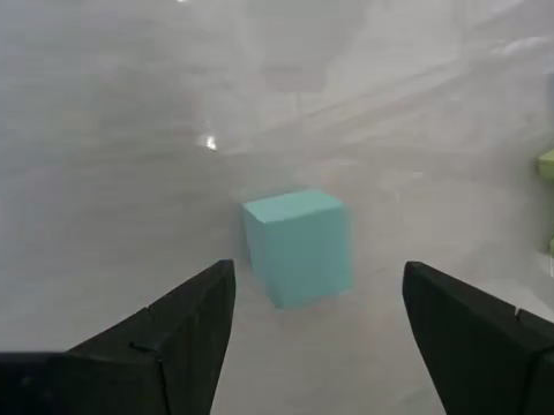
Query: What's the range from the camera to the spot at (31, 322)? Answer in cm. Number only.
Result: 12.2
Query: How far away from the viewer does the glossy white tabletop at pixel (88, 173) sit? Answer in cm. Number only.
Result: 11.9
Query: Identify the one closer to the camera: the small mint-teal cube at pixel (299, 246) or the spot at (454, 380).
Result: spot at (454, 380)
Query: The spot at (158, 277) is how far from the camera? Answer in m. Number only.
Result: 0.133
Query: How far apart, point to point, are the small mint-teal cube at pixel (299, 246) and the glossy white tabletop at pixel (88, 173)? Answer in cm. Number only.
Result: 7.0
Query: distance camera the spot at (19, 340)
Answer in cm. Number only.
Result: 12.2
